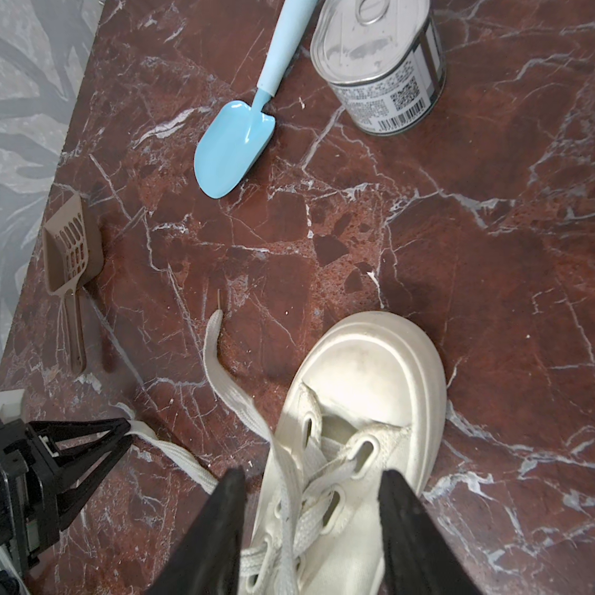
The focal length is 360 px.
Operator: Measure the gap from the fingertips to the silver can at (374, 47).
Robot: 222 mm away.
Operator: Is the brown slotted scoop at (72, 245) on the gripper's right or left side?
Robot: From what I can see, left.
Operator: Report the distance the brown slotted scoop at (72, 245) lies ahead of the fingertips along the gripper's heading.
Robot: About 345 mm, forward only.
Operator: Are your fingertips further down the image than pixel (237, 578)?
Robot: No.
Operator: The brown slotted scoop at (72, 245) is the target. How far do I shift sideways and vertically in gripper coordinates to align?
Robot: It's 279 mm to the left and 69 mm down in the gripper's frame.
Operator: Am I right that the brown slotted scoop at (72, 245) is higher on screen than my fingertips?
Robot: Yes.
